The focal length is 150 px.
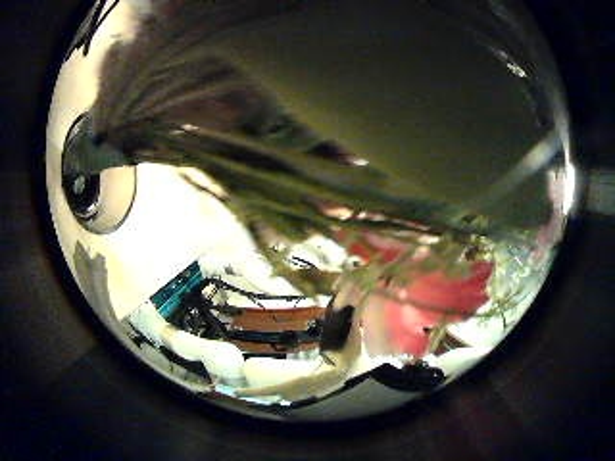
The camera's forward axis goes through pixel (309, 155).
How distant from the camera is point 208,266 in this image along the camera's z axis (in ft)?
1.478
